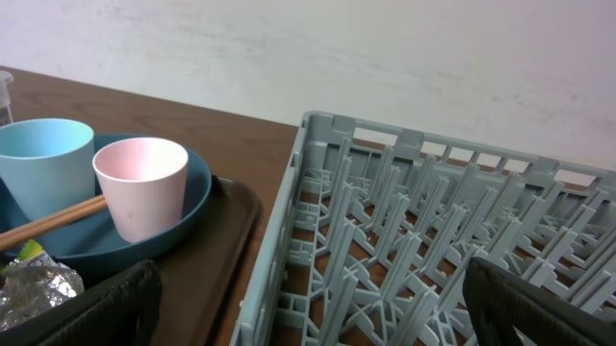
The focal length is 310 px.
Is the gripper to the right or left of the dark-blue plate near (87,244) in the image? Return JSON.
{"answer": "right"}
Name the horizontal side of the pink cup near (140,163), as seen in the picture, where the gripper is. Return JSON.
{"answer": "right"}
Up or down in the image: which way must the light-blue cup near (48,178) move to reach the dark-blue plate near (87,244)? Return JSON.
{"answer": "down"}
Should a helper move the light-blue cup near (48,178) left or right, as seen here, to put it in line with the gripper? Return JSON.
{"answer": "right"}
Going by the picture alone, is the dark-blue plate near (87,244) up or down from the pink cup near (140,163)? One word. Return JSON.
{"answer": "down"}
